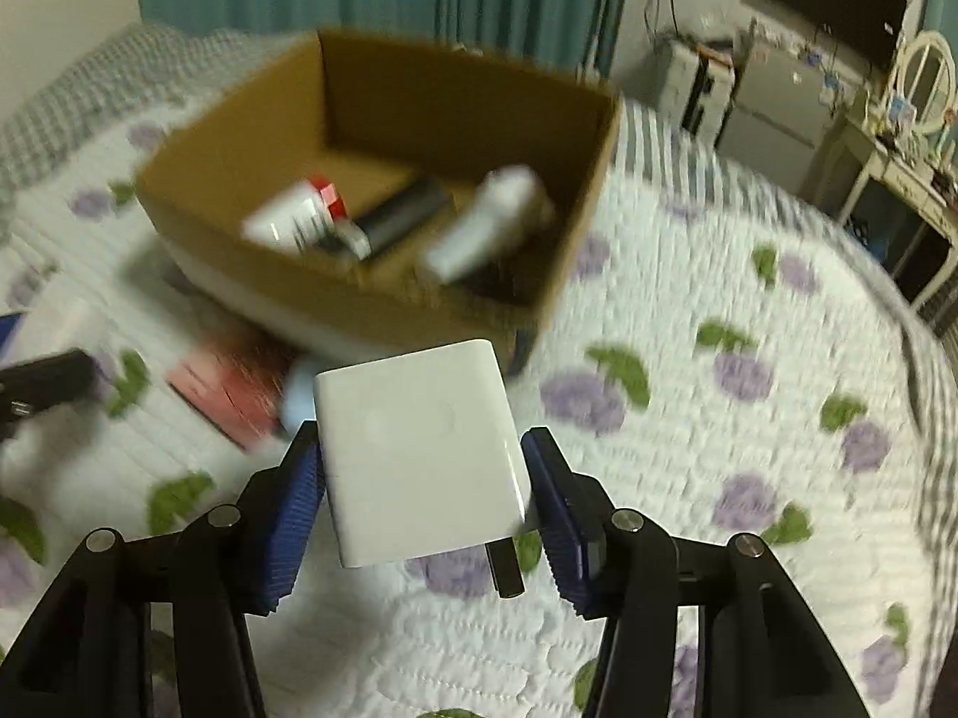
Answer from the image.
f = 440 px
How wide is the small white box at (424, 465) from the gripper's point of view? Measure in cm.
4.6
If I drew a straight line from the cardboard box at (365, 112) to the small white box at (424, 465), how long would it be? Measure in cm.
29.9
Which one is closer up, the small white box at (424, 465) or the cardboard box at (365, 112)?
small white box
